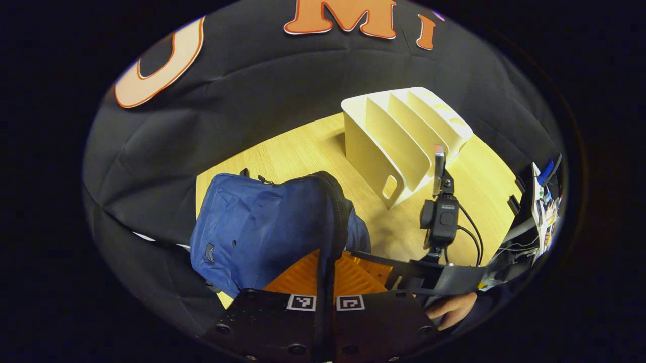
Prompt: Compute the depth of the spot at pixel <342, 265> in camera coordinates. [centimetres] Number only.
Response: 10.9

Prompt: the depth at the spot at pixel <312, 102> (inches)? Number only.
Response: 18.4

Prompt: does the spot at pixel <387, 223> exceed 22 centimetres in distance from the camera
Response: yes

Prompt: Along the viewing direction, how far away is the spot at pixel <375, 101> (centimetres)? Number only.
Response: 37.2

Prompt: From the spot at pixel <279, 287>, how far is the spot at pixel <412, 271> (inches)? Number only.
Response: 4.8

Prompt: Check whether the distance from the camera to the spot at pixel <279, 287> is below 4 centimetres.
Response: no

